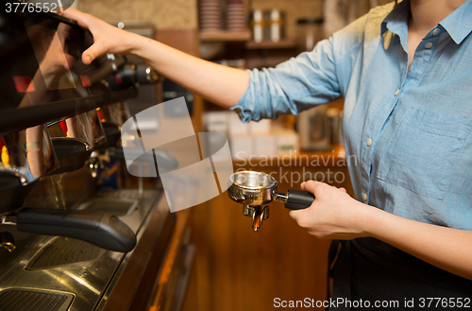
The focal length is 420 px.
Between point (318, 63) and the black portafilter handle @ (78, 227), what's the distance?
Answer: 42.2 centimetres
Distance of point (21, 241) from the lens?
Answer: 56.0 centimetres
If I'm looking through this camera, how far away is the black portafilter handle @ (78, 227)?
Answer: 43.3 centimetres
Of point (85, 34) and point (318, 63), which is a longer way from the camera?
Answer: point (318, 63)
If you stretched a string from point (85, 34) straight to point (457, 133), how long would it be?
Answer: 45.6 centimetres
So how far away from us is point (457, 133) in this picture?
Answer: 46.7 centimetres
